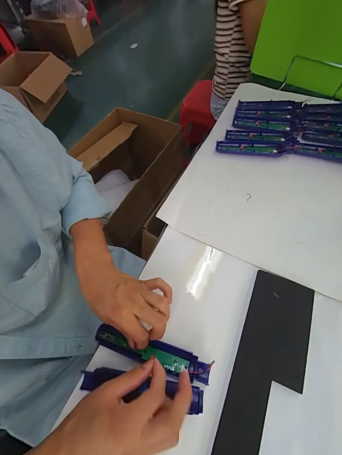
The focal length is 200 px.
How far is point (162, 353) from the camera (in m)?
0.29
